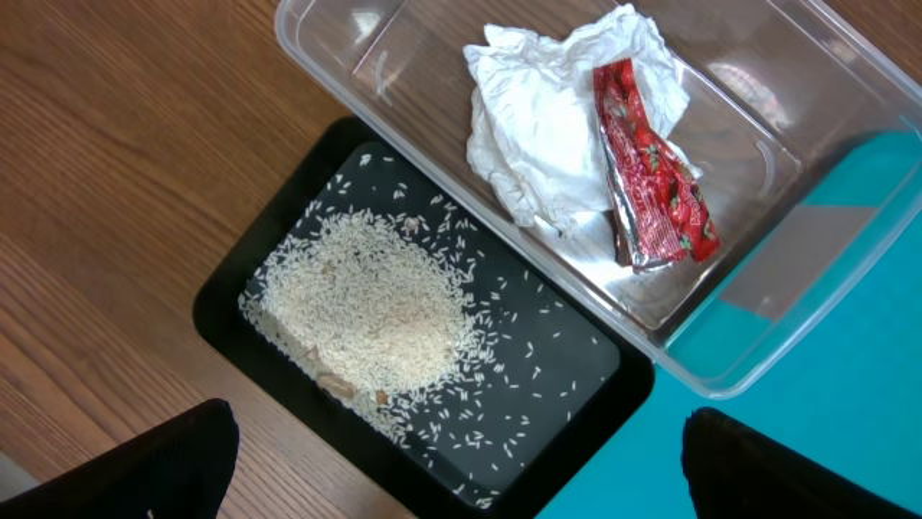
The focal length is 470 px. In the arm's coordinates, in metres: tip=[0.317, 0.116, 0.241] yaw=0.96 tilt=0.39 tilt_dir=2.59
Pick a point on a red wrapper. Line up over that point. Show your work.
Red wrapper: at (667, 231)
Going straight down, the gripper lands at: (468, 285)
Offset right in the image ≈ 0.124 m
Offset up in the image ≈ 0.041 m
Image right, in the arm's axes = (cos(yaw), sin(yaw)) = (cos(0.96), sin(0.96)) = (0.574, 0.819)
Image up, in the arm's axes = (-sin(yaw), cos(yaw)) = (-0.819, 0.574)
Move = offset right · image right + offset up · image up = 0.124 · (0.574, 0.819) + 0.041 · (-0.819, 0.574) = (0.038, 0.125) m
Target = tip + move = (0.317, 0.116) + (0.038, 0.125) = (0.355, 0.241) m
Length of the move = √(0.038² + 0.125²) = 0.131 m
Lined up before the move (within 0.02 m)? 0.131 ≥ 0.02, so no
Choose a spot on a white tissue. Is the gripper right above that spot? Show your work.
White tissue: at (536, 156)
Going straight down, the gripper lands at: (468, 285)
Offset right in the image ≈ 0.043 m
Offset up in the image ≈ 0.089 m
Image right, in the arm's axes = (cos(yaw), sin(yaw)) = (cos(0.96), sin(0.96)) = (0.574, 0.819)
Image up, in the arm's axes = (-sin(yaw), cos(yaw)) = (-0.819, 0.574)
Move = offset right · image right + offset up · image up = 0.043 · (0.574, 0.819) + 0.089 · (-0.819, 0.574) = (-0.048, 0.086) m
Target = tip + move = (0.317, 0.116) + (-0.048, 0.086) = (0.269, 0.202) m
Length of the move = √((-0.048)² + 0.086²) = 0.098 m
Lined up (within 0.02 m)? 0.098 ≥ 0.02, so no
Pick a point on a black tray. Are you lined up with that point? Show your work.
Black tray: at (526, 485)
Going straight down, the gripper lands at: (468, 285)
Offset right in the image ≈ 0.044 m
Offset up in the image ≈ -0.147 m
Image right, in the arm's axes = (cos(yaw), sin(yaw)) = (cos(0.96), sin(0.96)) = (0.574, 0.819)
Image up, in the arm's axes = (-sin(yaw), cos(yaw)) = (-0.819, 0.574)
Move = offset right · image right + offset up · image up = 0.044 · (0.574, 0.819) + (-0.147) · (-0.819, 0.574) = (0.146, -0.048) m
Target = tip + move = (0.317, 0.116) + (0.146, -0.048) = (0.463, 0.068) m
Length of the move = √(0.146² + (-0.048)²) = 0.154 m
Lined up (within 0.02 m)? 0.154 ≥ 0.02, so no
